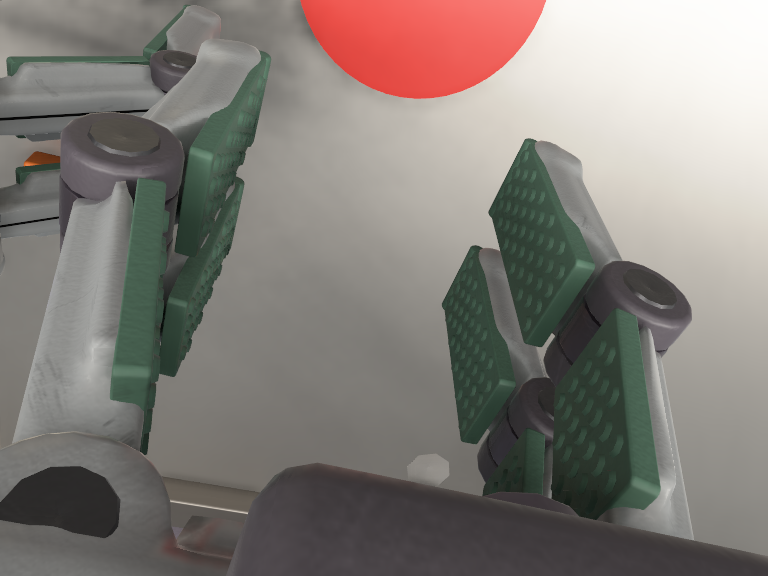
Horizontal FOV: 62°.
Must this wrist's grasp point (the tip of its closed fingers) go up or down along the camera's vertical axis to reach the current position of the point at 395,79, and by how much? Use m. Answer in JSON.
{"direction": "up", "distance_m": 0.081}

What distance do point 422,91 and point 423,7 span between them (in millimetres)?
36

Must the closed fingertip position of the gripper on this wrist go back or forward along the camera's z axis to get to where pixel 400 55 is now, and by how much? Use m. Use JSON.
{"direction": "forward", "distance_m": 0.141}

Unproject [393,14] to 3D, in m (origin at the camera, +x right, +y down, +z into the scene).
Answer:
(0.004, -0.115, 0.266)

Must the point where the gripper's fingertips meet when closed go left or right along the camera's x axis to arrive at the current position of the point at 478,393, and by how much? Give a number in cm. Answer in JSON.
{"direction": "right", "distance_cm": 2.3}

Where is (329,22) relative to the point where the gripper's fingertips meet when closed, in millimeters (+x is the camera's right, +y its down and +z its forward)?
(-19, -101, 132)

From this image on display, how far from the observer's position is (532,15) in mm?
266

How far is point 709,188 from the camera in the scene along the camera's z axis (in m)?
0.324

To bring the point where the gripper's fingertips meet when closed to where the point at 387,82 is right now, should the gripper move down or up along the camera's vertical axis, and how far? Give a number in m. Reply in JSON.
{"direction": "up", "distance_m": 0.080}

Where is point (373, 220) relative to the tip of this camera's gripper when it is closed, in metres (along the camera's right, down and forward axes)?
(-0.002, -0.024, 0.202)

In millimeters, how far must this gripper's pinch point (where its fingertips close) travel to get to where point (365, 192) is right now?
196

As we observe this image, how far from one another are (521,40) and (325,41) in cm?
8.4

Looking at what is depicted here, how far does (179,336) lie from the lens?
115 mm

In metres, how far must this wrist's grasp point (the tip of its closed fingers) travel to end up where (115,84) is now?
0.080

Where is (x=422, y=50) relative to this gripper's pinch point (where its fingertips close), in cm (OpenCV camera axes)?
(2.1, -9.1, 13.9)

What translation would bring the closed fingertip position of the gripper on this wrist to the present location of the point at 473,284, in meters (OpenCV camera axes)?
(0.025, 0.011, 0.011)

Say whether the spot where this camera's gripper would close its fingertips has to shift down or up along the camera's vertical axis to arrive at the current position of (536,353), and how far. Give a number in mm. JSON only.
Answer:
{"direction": "down", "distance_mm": 25}

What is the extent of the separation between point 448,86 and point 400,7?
0.040 m

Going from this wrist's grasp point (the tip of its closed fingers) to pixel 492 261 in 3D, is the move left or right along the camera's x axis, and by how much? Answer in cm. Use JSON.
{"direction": "right", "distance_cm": 3.0}

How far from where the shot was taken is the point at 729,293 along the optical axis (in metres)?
0.366
